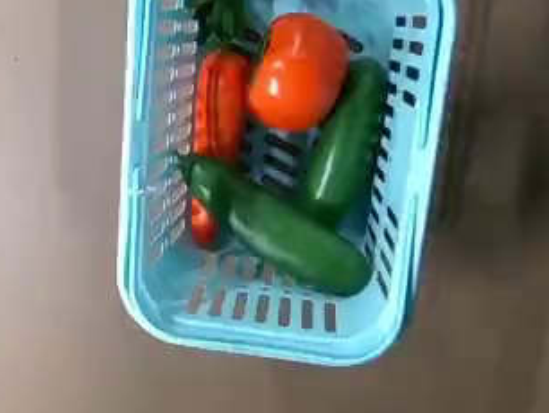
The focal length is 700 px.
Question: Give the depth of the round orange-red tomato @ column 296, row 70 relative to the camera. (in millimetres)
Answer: 501 millimetres or so.

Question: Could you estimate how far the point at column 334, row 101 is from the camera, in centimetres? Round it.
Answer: Estimated at 53 centimetres.

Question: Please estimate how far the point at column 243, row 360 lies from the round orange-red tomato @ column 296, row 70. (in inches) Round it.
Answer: 11 inches

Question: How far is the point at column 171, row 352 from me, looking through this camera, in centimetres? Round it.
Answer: It's 65 centimetres away.

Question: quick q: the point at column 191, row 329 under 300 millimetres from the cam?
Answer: No.

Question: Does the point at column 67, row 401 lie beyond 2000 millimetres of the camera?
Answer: No.

